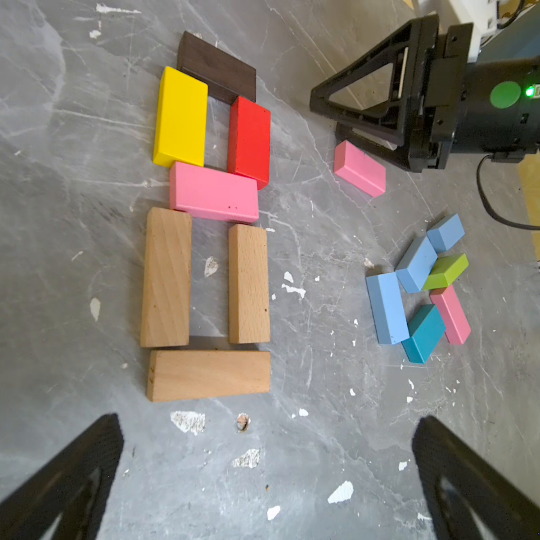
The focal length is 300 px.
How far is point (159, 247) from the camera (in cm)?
17.4
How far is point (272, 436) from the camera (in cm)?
20.5
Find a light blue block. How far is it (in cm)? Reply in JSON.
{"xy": [384, 293], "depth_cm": 27.7}
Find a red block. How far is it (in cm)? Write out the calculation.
Location: (249, 117)
Opposite edges: (248, 176), (252, 101)
Size in the image = √((252 - 248)² + (176 - 101)²) = 75 px
Actual size ≈ 5.8 cm
Depth = focal length · actual size / size in the image = 300 · 5.8 / 75 = 23.2 cm
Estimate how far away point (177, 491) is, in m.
0.168
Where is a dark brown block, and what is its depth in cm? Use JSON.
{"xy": [228, 75], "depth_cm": 22.5}
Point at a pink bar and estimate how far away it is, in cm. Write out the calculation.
Location: (210, 194)
Opposite edges: (170, 185), (258, 205)
Size in the image = √((258 - 170)² + (205 - 185)²) = 90 px
Actual size ≈ 6.1 cm
Depth = focal length · actual size / size in the image = 300 · 6.1 / 90 = 20.3 cm
